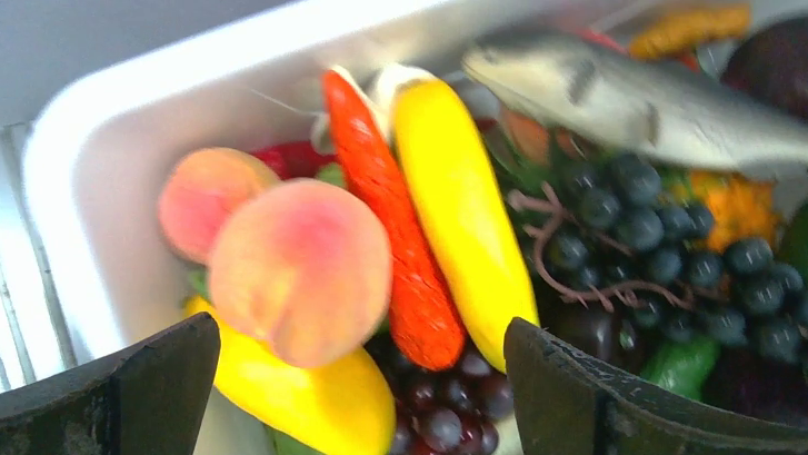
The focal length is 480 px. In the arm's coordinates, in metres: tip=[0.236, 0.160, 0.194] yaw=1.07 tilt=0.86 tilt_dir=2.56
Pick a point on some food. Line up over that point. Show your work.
Food: pixel (299, 257)
Where the gripper would land: (355, 311)
Gap right in the image ≈ -0.020 m
Gap up in the image ≈ 0.021 m
Image right, in the arm's axes = (cos(yaw), sin(yaw)) = (cos(1.07), sin(1.07)) = (0.480, 0.877)
Image up, in the arm's axes = (-sin(yaw), cos(yaw)) = (-0.877, 0.480)
Move = gap right * image right + gap up * image up = -0.020 * (0.480, 0.877) + 0.021 * (-0.877, 0.480) = (-0.028, -0.007) m
Target = tip + move = (0.236, 0.160) + (-0.028, -0.007) = (0.208, 0.153) m
Distance to move = sqrt((-0.028)^2 + (-0.007)^2) = 0.029 m
Lined up before moving (within 0.02 m)? 0.029 >= 0.02, so no
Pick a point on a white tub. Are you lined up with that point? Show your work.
White tub: pixel (172, 104)
Where the gripper would land: (355, 311)
Gap right in the image ≈ -0.072 m
Gap up in the image ≈ 0.080 m
Image right, in the arm's axes = (cos(yaw), sin(yaw)) = (cos(1.07), sin(1.07)) = (0.480, 0.877)
Image up, in the arm's axes = (-sin(yaw), cos(yaw)) = (-0.877, 0.480)
Move = gap right * image right + gap up * image up = -0.072 * (0.480, 0.877) + 0.080 * (-0.877, 0.480) = (-0.105, -0.025) m
Target = tip + move = (0.236, 0.160) + (-0.105, -0.025) = (0.131, 0.135) m
Distance to move = sqrt((-0.105)^2 + (-0.025)^2) = 0.108 m
Lined up (within 0.02 m)? 0.108 >= 0.02, so no
